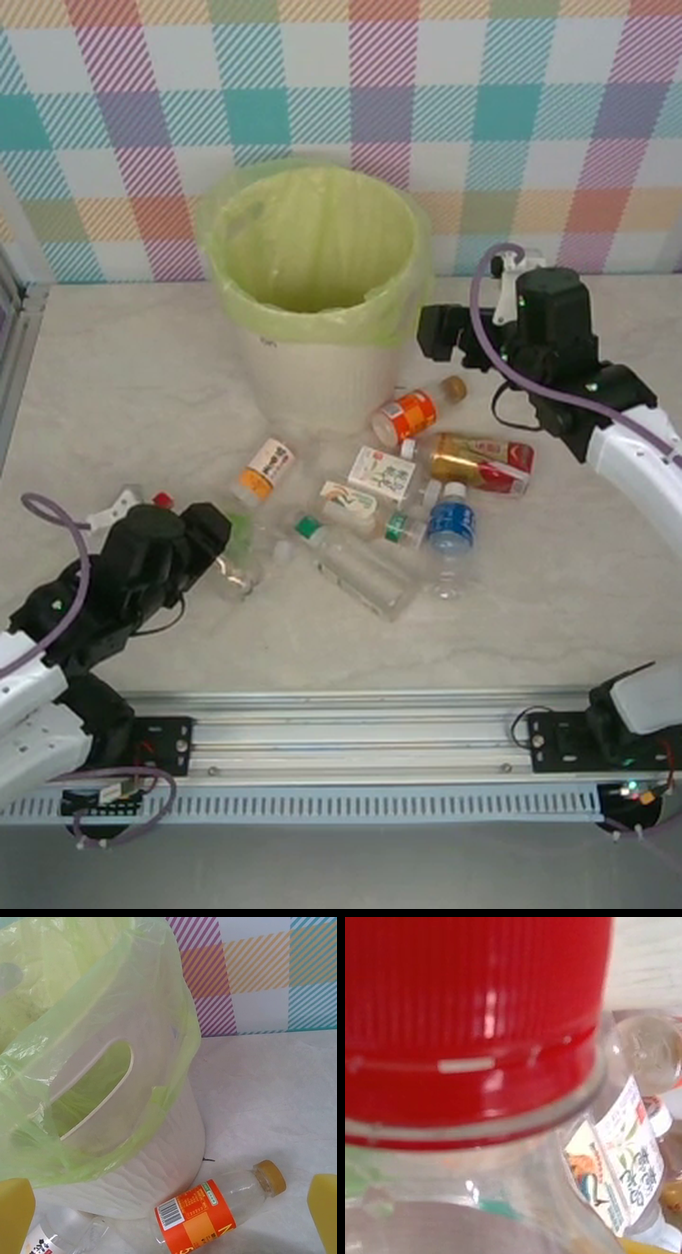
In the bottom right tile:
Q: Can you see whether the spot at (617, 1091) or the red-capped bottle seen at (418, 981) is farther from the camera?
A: The spot at (617, 1091).
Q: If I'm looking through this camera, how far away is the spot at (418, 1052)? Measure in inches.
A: 2.3 inches.
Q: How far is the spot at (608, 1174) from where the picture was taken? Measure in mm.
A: 313 millimetres.
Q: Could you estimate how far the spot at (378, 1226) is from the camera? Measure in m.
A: 0.068 metres.
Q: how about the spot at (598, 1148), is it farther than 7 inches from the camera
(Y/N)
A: Y.
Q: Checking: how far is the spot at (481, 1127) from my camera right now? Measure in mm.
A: 65 millimetres.
